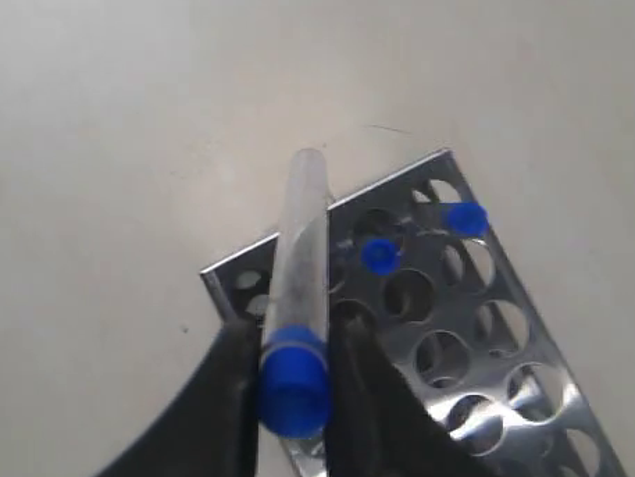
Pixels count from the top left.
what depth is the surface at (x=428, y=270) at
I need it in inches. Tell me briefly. 10.5 inches from the camera.
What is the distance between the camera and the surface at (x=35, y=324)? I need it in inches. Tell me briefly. 12.9 inches or so.
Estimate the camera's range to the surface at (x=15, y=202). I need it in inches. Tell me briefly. It's roughly 13.0 inches from the lens.
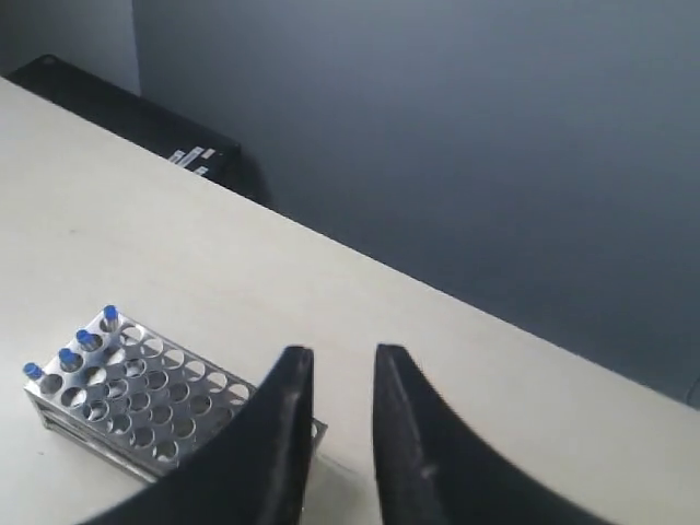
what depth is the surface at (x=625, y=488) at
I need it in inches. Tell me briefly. 25.6 inches from the camera.
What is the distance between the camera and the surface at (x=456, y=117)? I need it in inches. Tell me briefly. 38.9 inches or so.
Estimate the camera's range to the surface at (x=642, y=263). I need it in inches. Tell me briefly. It's roughly 39.0 inches from the lens.
